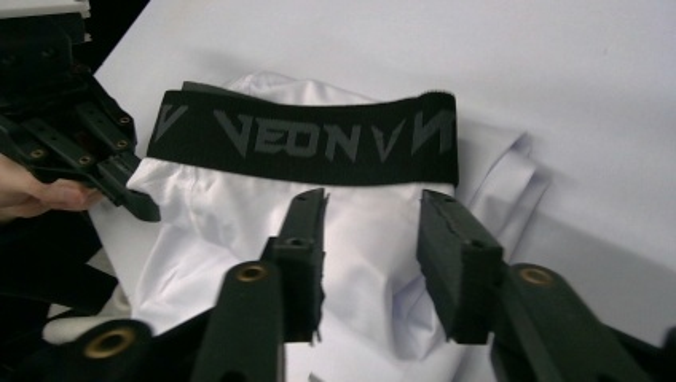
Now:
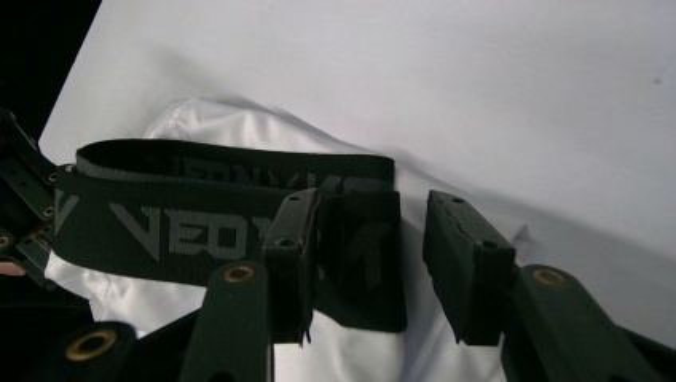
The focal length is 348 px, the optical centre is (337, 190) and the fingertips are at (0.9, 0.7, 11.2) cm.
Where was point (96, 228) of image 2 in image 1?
[201, 129]
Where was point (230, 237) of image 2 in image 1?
[305, 140]
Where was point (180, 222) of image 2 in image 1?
[267, 127]
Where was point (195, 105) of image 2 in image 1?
[264, 74]
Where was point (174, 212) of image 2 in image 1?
[263, 120]
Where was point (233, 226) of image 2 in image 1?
[308, 131]
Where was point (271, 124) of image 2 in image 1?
[329, 90]
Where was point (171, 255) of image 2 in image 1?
[255, 153]
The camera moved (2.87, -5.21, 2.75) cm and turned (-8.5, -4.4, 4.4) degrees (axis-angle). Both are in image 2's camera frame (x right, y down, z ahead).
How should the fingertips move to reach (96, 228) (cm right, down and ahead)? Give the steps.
In image 1: (201, 129)
Lens distortion: small
Without the rotation = (201, 129) rotated by (8.5, 4.4, -4.4) degrees = (221, 86)
Disparity in y = 86 - 228 = -142 px
Pixels from centre = 86 - 190 = -104 px
Depth = (focal length * move down - pixels from centre * move ahead) / disparity = (348 * (-5.21) - (-104) * 2.75) / (-142) = (-1813.08 - (-286)) / (-142) = -1527.08 / (-142) = 10.8 cm
Right of the camera = (x - centre x) * depth / focal length = (96 - 337) * 10.8 / 348 = -7.5 cm
Down from the camera = (y - centre y) * depth / focal length = (228 - 190) * 10.8 / 348 = 1.2 cm
Offset = (right, down, depth) - fingertips = (-7.5, 1.2, 10.8) - (0.9, 0.7, 11.2) = (-8.4, 0.5, -0.4) cm
Would the fingertips close on that exact spot? no
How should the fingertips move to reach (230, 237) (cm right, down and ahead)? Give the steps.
In image 1: (305, 140)
Lens distortion: small
Without the rotation = (305, 140) rotated by (8.5, 4.4, -4.4) degrees = (325, 88)
Disparity in y = 88 - 237 = -149 px
Pixels from centre = 88 - 190 = -102 px
Depth = (focal length * move down - pixels from centre * move ahead) / disparity = (348 * (-5.21) - (-102) * 2.75) / (-149) = (-1813.08 - (-280.5)) / (-149) = -1532.58 / (-149) = 10.3 cm
Right of the camera = (x - centre x) * depth / focal length = (230 - 337) * 10.3 / 348 = -3.2 cm
Down from the camera = (y - centre y) * depth / focal length = (237 - 190) * 10.3 / 348 = 1.4 cm
Offset = (right, down, depth) - fingertips = (-3.2, 1.4, 10.3) - (0.9, 0.7, 11.2) = (-4.1, 0.7, -0.9) cm
Would the fingertips close on that exact spot? maybe
